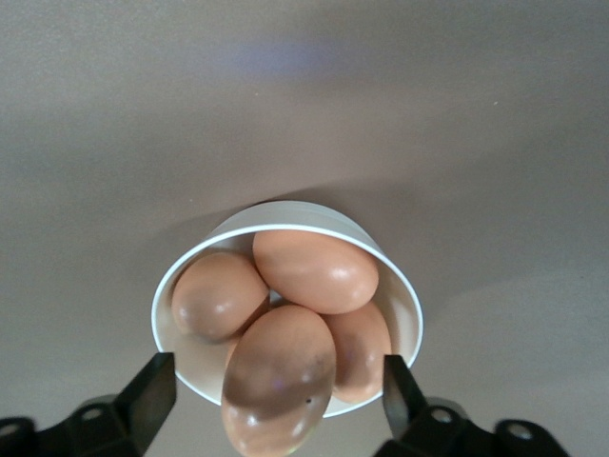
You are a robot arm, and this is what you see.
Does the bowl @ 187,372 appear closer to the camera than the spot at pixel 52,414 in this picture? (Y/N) Y
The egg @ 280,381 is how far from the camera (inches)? Around 5.5 in.
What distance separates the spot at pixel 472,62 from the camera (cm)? About 15.1 cm.
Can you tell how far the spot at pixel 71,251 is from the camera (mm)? Somewhere near 197 mm.
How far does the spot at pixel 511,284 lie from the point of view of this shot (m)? Looks like 0.208 m.
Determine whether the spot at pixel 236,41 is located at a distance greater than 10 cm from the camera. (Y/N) Y
